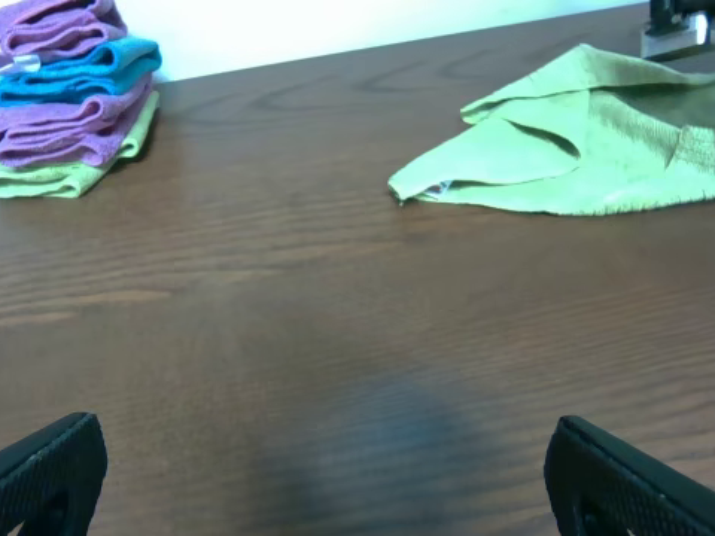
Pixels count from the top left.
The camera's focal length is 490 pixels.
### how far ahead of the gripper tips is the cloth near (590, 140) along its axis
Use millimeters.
Approximately 318 mm

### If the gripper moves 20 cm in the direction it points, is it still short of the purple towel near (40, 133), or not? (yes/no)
Yes

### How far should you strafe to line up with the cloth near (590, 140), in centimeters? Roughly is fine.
Right by 21 cm

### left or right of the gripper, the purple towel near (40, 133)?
Left

